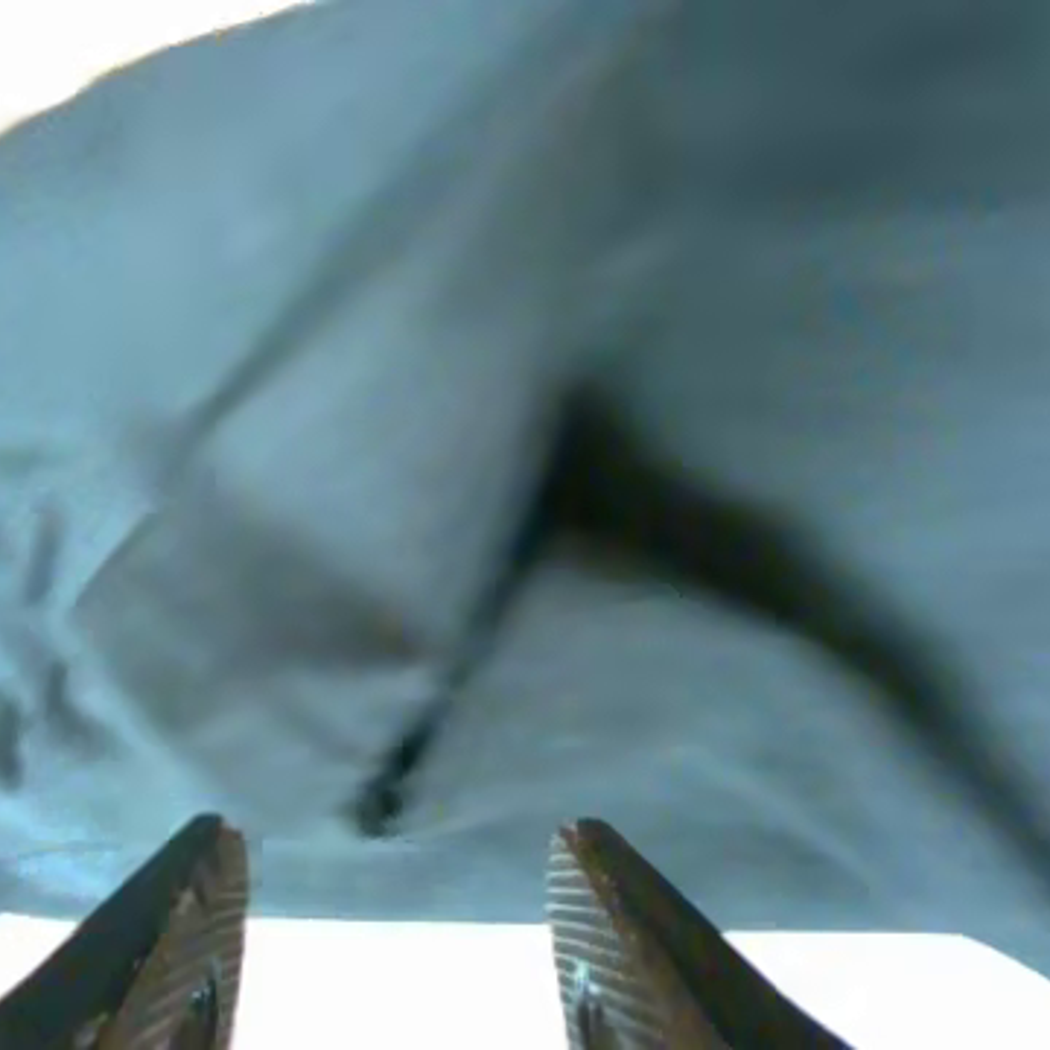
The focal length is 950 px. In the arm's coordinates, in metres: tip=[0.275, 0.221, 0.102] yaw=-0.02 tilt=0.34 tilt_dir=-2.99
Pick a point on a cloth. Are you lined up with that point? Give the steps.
Cloth: at (637, 438)
Where the gripper would land: (576, 470)
Offset right in the image: about 0.011 m
Offset up in the image: about 0.007 m
Image right, in the arm's axes = (cos(yaw), sin(yaw)) = (cos(-0.02), sin(-0.02)) = (1.000, -0.020)
Image up, in the arm's axes = (-sin(yaw), cos(yaw)) = (0.020, 1.000)
Move = offset right * image right + offset up * image up = 0.011 * (1.000, -0.020) + 0.007 * (0.020, 1.000) = (0.011, 0.007) m
Goal = tip + move = (0.275, 0.221) + (0.011, 0.007) = (0.286, 0.228) m
Distance to move = sqrt(0.011^2 + 0.007^2) = 0.013 m
Lined up (within 0.02 m)? 0.013 < 0.02, so yes
